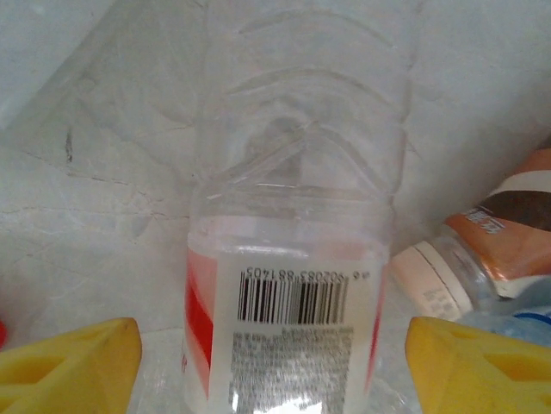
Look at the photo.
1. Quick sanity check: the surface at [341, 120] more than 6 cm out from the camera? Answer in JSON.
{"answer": true}
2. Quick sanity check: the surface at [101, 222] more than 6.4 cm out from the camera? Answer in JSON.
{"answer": true}
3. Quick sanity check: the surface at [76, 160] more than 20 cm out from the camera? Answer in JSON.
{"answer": false}
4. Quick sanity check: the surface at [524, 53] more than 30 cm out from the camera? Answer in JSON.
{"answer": false}
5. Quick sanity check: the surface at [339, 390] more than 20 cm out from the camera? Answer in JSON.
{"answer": false}
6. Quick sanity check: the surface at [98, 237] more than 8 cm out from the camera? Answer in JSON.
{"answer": true}
